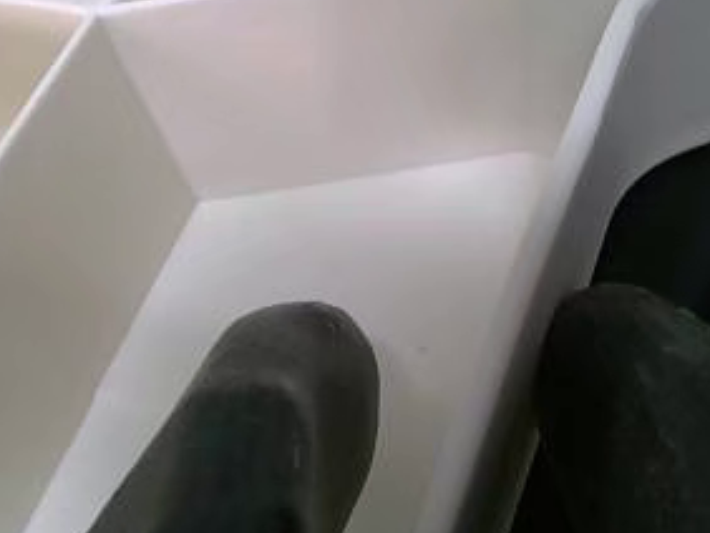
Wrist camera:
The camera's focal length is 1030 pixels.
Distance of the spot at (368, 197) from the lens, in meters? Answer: 0.139 m, roughly.
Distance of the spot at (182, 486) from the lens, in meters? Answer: 0.066 m, roughly.
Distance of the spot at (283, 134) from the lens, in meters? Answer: 0.135 m, roughly.
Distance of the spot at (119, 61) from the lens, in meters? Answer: 0.125 m, roughly.
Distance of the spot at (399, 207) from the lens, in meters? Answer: 0.137 m, roughly.
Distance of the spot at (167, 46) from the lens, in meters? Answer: 0.123 m, roughly.
